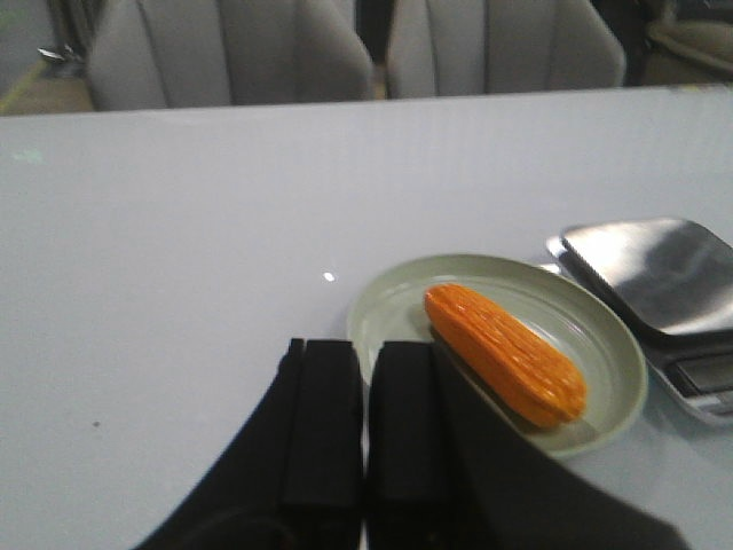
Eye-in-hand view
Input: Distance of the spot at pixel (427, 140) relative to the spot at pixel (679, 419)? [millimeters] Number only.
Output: 493
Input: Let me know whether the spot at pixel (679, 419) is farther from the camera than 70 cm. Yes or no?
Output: no
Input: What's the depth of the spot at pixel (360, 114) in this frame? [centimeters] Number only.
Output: 85.3
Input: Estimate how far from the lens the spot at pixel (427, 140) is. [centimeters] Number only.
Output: 76.7
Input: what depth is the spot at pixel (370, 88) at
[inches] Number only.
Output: 41.7
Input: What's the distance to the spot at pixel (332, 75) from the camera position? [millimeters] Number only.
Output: 1064
